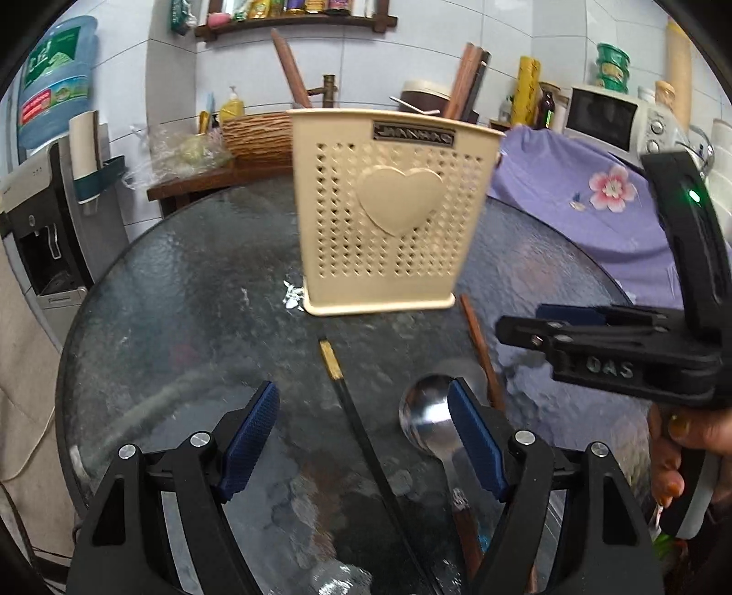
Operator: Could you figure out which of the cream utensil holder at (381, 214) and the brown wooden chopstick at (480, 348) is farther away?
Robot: I'd go with the brown wooden chopstick.
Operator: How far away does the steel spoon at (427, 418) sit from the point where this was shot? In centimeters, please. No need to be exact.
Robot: Approximately 14 cm.
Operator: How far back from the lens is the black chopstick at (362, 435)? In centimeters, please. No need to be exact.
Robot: Estimated at 16 cm.
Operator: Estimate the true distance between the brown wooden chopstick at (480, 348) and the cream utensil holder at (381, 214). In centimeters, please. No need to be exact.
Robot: Estimated: 13 cm.
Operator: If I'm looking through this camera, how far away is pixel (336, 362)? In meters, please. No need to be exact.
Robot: Roughly 0.19 m from the viewpoint.
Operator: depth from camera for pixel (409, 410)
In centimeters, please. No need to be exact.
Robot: Looks like 15 cm.
